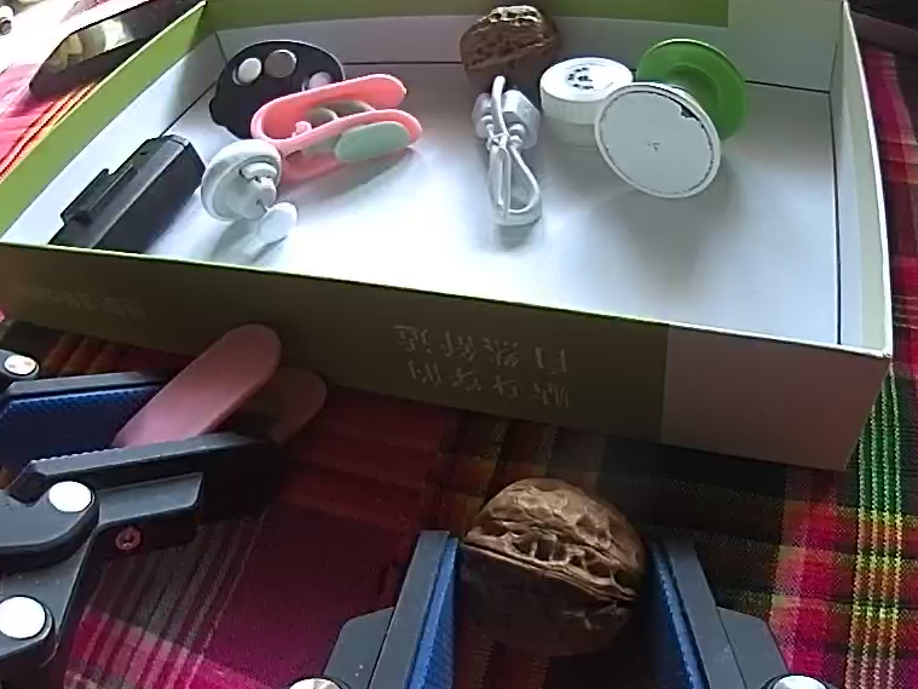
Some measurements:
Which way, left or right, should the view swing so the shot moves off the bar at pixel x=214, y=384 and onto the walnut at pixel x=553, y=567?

Right

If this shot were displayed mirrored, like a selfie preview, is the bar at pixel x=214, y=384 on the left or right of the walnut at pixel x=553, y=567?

Right

